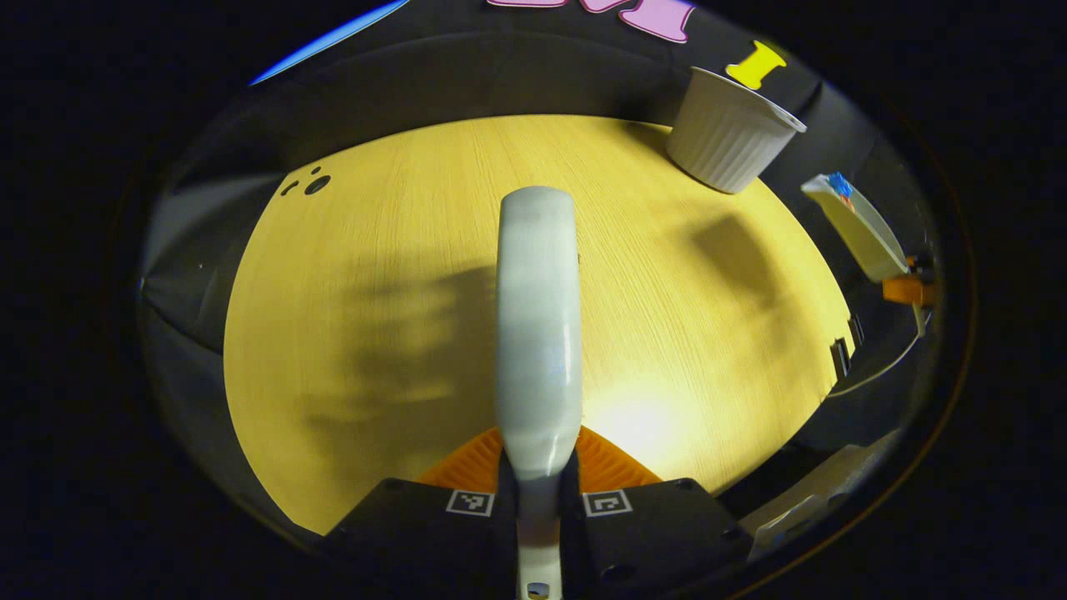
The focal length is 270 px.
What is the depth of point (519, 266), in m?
0.102
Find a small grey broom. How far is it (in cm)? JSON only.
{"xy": [538, 317], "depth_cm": 9.5}
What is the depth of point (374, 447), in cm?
15.0
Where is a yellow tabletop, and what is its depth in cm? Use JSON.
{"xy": [375, 275], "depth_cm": 20.4}
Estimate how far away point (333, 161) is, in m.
0.243
